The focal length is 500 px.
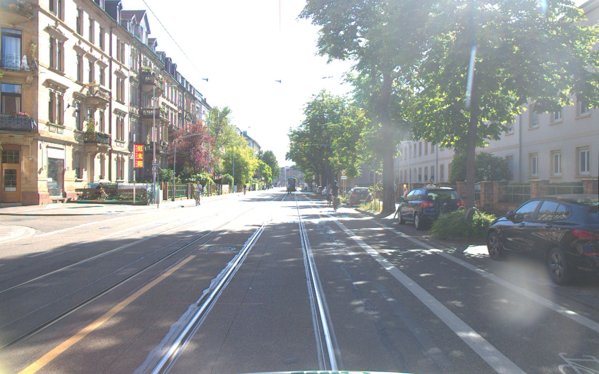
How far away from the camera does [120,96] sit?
48312mm

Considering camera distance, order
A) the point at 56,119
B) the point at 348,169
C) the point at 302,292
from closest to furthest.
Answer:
the point at 302,292
the point at 56,119
the point at 348,169

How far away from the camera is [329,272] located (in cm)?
879

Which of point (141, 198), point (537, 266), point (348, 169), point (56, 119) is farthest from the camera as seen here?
point (348, 169)

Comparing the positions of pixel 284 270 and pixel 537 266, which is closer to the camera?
pixel 284 270

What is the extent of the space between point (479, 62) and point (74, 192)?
107 ft

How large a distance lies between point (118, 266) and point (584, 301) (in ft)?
25.3

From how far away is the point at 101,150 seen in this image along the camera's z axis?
4269 centimetres

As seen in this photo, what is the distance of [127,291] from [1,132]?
94.6ft

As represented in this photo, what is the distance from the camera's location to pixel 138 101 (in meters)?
54.2

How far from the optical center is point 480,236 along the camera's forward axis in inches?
571

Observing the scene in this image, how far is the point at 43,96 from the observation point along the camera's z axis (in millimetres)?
33405

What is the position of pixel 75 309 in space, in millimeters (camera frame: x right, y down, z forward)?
(-2820, 1471, 6201)

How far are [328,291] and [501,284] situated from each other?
3063mm

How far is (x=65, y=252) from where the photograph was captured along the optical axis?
11.4m

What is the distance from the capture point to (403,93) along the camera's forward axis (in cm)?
2476

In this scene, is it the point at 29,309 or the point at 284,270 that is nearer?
the point at 29,309

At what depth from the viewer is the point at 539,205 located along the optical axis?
9.57 metres

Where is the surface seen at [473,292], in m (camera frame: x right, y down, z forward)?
(2.50, 1.53, 7.44)

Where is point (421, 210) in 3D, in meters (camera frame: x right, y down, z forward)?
(4.17, 0.91, 17.97)

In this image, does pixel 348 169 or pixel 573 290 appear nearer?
pixel 573 290

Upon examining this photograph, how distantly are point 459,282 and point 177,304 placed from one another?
15.0 ft

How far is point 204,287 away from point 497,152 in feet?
113
